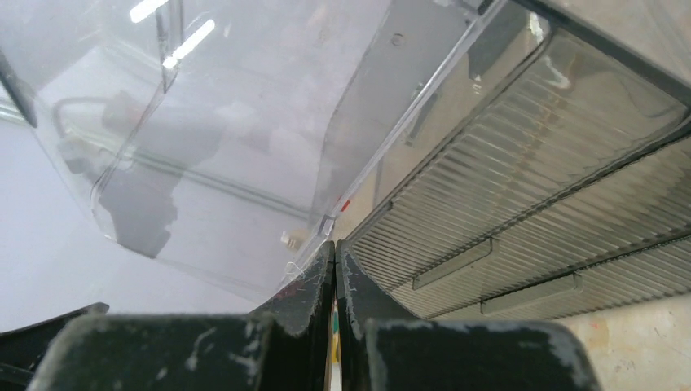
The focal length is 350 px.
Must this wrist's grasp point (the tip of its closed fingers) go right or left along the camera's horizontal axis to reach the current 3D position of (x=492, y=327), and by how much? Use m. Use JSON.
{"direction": "right", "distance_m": 0.018}

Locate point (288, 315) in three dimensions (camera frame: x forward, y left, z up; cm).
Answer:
(7.3, 1.2, -2.5)

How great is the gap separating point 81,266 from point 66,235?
3.28 inches

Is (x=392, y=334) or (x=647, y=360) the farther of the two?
(x=647, y=360)

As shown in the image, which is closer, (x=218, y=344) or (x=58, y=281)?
(x=218, y=344)

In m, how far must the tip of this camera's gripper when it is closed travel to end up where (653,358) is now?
0.173

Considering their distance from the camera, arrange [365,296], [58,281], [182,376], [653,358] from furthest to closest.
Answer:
[58,281]
[653,358]
[365,296]
[182,376]

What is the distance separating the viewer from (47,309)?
70.3 centimetres

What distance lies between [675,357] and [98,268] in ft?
3.051

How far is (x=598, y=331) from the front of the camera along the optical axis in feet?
0.675

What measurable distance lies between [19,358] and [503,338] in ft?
1.431

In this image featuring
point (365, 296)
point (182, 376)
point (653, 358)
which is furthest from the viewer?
point (653, 358)

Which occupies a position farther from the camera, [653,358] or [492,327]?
[653,358]

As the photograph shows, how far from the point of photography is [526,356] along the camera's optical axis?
3.1 cm

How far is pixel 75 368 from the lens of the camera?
30 millimetres

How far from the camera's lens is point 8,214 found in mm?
758

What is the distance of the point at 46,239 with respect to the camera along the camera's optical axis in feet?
2.491

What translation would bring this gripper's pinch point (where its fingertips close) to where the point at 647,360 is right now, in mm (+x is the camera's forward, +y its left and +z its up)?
(29, -158, -63)

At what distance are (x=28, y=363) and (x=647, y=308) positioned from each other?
0.473 metres

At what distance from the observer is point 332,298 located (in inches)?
3.73

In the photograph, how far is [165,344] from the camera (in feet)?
0.104

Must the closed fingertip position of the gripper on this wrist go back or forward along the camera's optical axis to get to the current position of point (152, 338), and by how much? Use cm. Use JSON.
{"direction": "back", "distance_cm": 11.7}

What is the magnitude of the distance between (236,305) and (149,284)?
199mm

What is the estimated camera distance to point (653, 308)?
7.22 inches

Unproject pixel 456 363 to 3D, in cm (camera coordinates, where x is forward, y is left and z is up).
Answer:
(3.1, -1.0, -1.5)

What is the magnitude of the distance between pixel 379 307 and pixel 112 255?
2.949ft

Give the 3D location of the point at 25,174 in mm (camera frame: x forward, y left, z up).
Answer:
(808, 744, 54)
